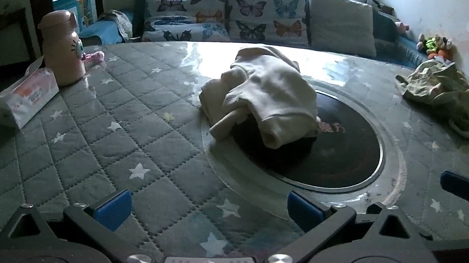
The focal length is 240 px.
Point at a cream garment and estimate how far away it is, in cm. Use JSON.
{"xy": [261, 93], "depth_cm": 29.2}
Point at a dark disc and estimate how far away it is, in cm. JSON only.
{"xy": [332, 144], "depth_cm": 30.4}
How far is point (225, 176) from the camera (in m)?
0.258
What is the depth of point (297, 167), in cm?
27.1
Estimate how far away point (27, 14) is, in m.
1.765
